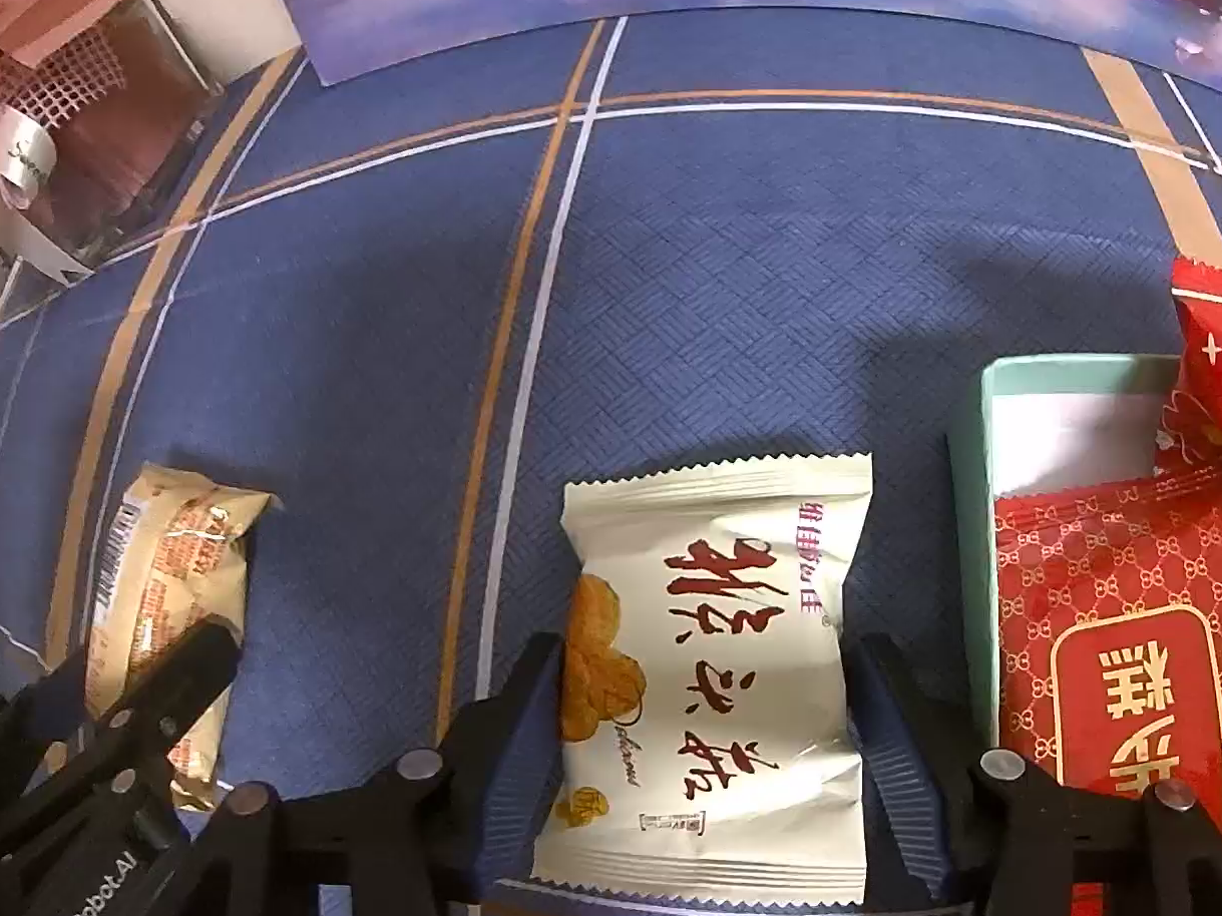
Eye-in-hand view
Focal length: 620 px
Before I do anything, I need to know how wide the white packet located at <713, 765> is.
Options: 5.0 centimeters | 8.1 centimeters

5.0 centimeters

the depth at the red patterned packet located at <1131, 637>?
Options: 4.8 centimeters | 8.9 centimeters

8.9 centimeters

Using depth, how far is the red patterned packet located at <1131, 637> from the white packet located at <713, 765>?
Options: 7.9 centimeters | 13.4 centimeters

7.9 centimeters

